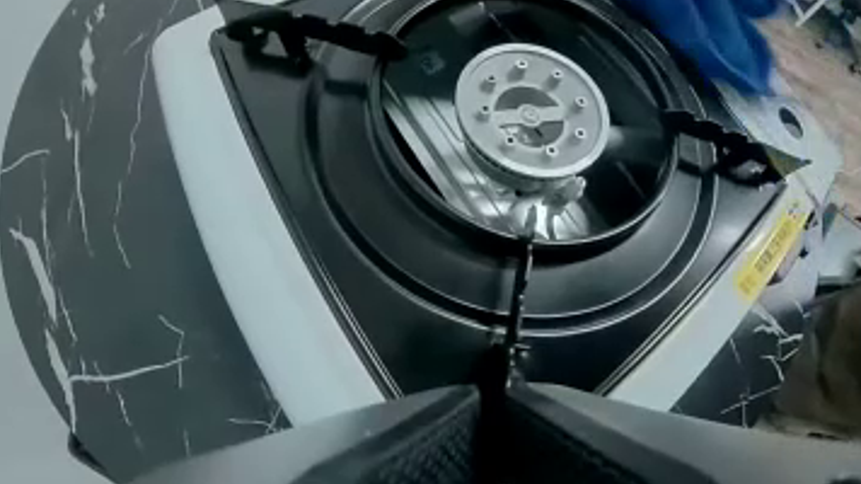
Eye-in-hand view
To grasp the burner, what opening width is needed? I need it in cm. Format: JSON
=> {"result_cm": 6.7}
Tell me the distance from the viewpoint to the pan support. I need it in cm. Format: JSON
=> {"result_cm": 13.1}
